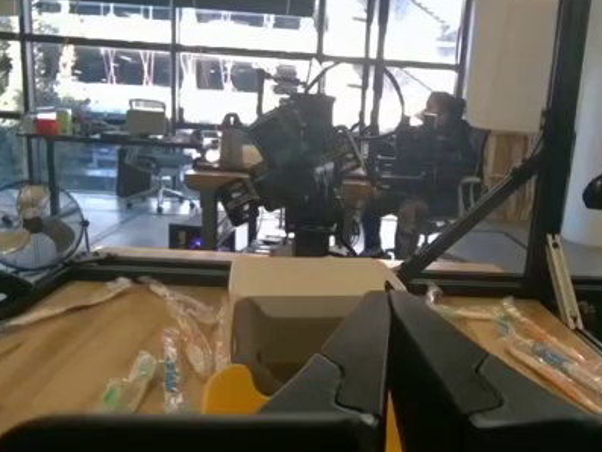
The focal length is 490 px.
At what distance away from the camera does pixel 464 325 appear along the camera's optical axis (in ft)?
2.177

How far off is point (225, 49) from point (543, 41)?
3.012 metres

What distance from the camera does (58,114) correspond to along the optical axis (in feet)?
15.155

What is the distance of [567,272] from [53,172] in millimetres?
4913

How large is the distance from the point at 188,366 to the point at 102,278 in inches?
12.74

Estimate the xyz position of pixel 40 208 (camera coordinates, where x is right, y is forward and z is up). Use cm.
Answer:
(-172.3, 342.8, 11.7)

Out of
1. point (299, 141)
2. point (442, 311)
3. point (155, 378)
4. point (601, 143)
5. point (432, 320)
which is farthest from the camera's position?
point (601, 143)

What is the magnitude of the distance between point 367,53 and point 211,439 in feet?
15.999

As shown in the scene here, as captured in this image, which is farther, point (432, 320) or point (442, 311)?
point (442, 311)

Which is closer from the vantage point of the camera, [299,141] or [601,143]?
[299,141]

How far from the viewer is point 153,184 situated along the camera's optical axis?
483.9 centimetres

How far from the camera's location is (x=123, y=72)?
4841 millimetres

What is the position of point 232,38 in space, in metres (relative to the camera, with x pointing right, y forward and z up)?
(-0.642, 4.743, 1.793)

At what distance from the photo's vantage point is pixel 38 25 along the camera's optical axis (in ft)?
15.887

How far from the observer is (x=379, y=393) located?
0.062 meters

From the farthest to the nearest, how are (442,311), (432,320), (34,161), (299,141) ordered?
(34,161) → (442,311) → (299,141) → (432,320)

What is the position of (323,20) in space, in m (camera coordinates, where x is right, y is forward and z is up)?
(0.221, 4.583, 1.934)

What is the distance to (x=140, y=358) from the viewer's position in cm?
55.8

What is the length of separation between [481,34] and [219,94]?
100.39 inches

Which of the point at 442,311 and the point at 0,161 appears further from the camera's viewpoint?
the point at 0,161

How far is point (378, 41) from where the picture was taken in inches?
179.21

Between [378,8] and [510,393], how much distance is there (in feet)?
16.276

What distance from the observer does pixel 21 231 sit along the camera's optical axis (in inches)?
132.53
